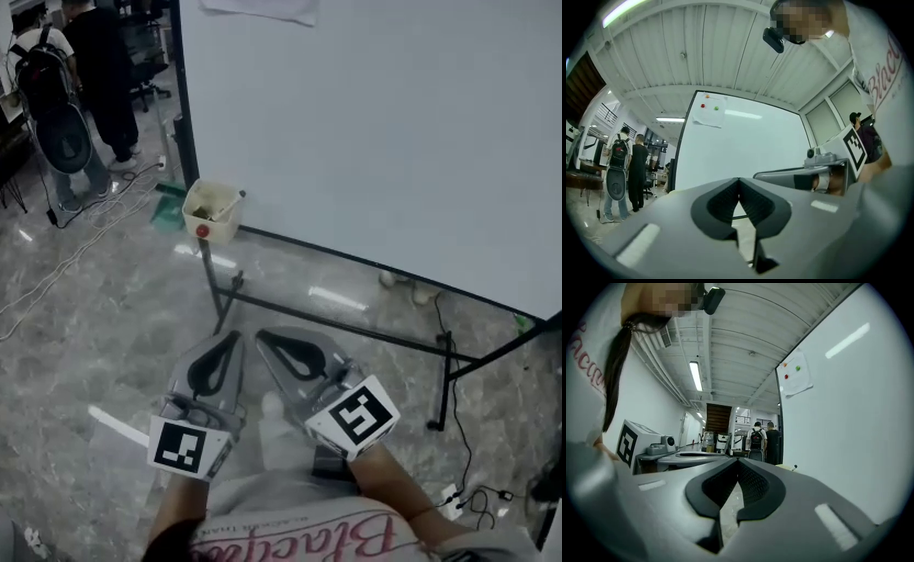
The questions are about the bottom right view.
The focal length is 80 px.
what depth is point (x=776, y=404) at
In centimetres, please. Digits only.
342
I'd like the distance from the camera to point (x=808, y=413). In centimetres, please. Digits only.
31
Need to know if point (x=678, y=385) is further from the camera than point (x=756, y=407).
No
Could you figure out which of point (x=801, y=373) and point (x=724, y=361) is farther away?
point (x=724, y=361)
Q: distance between point (x=756, y=407) and point (x=776, y=404)? In centimetres, please. Digits only.
89
How far is point (x=808, y=413) away from point (x=678, y=385)? In centimetres, please. Digits only.
355
